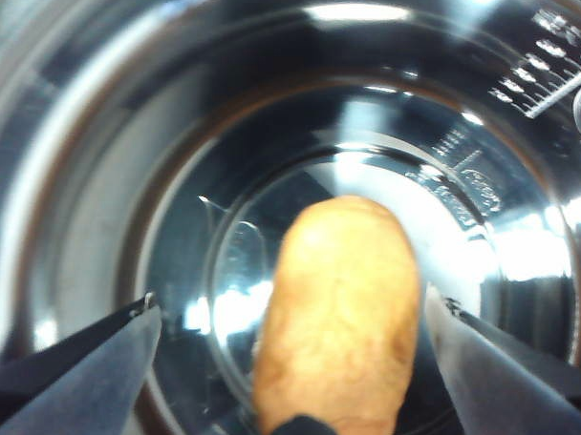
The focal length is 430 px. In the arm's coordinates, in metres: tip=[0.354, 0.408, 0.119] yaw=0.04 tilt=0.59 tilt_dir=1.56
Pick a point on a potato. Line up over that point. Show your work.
Potato: at (336, 315)
Where the gripper would land: (295, 305)
Offset right in the image: about 0.012 m
Offset up in the image: about -0.002 m
Image right, in the arm's axes = (cos(yaw), sin(yaw)) = (cos(0.04), sin(0.04)) = (0.999, 0.040)
Image up, in the arm's axes = (-sin(yaw), cos(yaw)) = (-0.040, 0.999)
Move = offset right * image right + offset up * image up = 0.012 * (0.999, 0.040) + (-0.002) * (-0.040, 0.999) = (0.012, -0.002) m
New position = tip + move = (0.354, 0.408) + (0.012, -0.002) = (0.366, 0.406) m
Distance to move = sqrt(0.012^2 + (-0.002)^2) = 0.012 m
Lined up already (within 0.02 m)? 0.012 < 0.02, so yes
